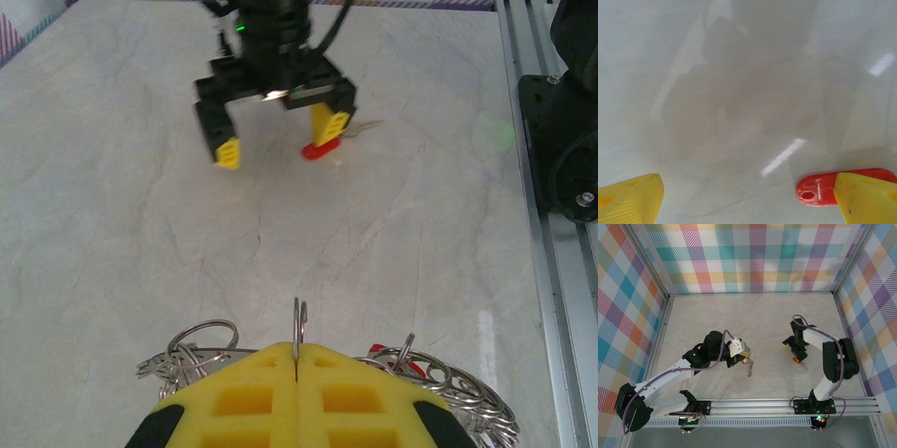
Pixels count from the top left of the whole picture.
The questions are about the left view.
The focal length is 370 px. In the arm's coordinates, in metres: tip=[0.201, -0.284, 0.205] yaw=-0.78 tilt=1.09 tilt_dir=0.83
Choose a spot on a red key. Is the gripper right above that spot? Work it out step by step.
Red key: pixel (321, 149)
Where the gripper would land: (318, 444)
Error right in the image ≈ 0.016 m
Error up in the image ≈ 0.270 m
Image right, in the arm's axes = (cos(yaw), sin(yaw)) = (cos(-0.78), sin(-0.78)) = (0.711, -0.703)
Image up, in the arm's axes = (-sin(yaw), cos(yaw)) = (0.703, 0.711)
Move = error right × image right + error up × image up = 0.016 × (0.711, -0.703) + 0.270 × (0.703, 0.711) = (0.201, 0.181) m
Goal = tip + move = (0.201, -0.284) + (0.201, 0.181) = (0.402, -0.103) m
Length of the move = √(0.201² + 0.181²) = 0.270 m
Lined up (within 0.02 m)? 0.270 ≥ 0.02, so no
